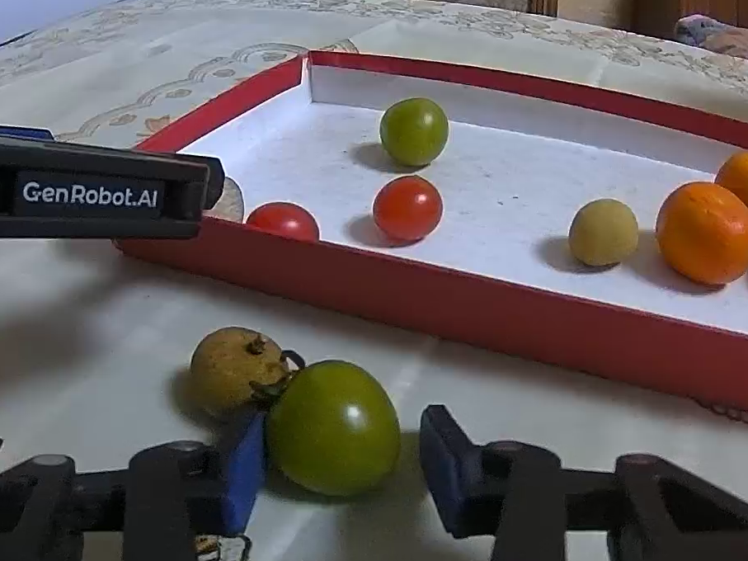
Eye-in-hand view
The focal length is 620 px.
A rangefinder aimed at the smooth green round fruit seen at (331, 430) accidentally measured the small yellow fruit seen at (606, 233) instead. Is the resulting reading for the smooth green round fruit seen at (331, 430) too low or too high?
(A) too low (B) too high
B
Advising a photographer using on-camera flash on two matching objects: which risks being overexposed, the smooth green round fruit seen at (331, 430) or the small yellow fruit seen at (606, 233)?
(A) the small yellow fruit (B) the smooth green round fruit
B
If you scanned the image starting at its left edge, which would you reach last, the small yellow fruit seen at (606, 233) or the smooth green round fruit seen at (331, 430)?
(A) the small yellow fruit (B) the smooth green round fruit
A
